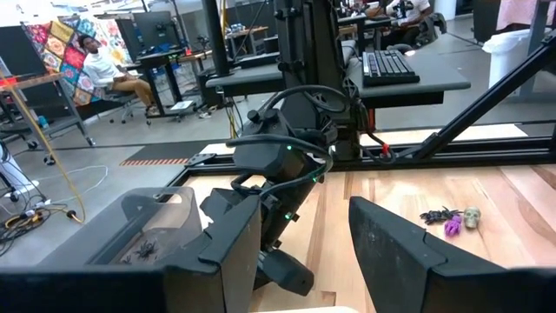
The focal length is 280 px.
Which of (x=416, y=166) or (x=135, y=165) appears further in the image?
(x=135, y=165)

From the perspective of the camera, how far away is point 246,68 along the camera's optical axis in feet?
3.39

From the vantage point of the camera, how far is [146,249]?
454mm

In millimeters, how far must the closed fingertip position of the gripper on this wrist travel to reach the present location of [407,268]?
48

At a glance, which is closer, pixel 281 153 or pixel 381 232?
pixel 381 232

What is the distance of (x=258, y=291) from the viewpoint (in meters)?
0.35

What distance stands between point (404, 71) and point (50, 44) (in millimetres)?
5778

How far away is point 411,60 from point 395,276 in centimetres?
114.3

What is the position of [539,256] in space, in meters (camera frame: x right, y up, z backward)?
(0.299, -0.112, -0.323)

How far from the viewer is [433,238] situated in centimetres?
7.1

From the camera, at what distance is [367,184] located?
510mm

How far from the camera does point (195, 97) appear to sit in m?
4.64

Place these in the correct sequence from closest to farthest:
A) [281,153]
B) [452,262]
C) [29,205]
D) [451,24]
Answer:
[452,262] < [281,153] < [29,205] < [451,24]

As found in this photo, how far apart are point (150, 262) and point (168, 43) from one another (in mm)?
4031

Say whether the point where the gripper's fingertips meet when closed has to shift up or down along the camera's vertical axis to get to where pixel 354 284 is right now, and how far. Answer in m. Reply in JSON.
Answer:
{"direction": "down", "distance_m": 0.130}

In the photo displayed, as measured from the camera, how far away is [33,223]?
2275 mm

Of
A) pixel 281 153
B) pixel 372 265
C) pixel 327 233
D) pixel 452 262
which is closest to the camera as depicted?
pixel 452 262

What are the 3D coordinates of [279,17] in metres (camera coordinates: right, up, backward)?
(-0.002, 0.175, -0.348)

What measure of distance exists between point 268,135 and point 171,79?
4479mm

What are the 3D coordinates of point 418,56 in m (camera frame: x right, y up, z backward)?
(0.533, 0.399, -1.082)

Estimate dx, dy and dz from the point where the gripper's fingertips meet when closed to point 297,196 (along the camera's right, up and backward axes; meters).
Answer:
(0.011, -0.026, -0.237)

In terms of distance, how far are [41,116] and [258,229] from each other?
4.72 m

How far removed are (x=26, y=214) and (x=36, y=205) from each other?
140 mm

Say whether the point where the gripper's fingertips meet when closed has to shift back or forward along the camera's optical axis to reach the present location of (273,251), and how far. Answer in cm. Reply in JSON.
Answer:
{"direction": "forward", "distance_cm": 19.9}

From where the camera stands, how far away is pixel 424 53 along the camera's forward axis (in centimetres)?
110.8

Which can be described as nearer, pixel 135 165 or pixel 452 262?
pixel 452 262

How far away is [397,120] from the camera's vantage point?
2648 millimetres
